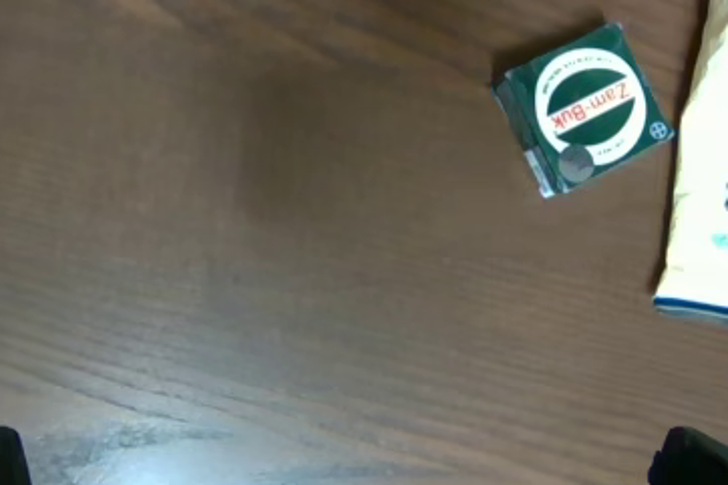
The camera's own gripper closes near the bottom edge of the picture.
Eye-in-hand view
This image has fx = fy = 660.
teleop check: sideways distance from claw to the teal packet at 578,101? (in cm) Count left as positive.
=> -11.4
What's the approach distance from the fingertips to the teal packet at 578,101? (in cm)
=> 23.0
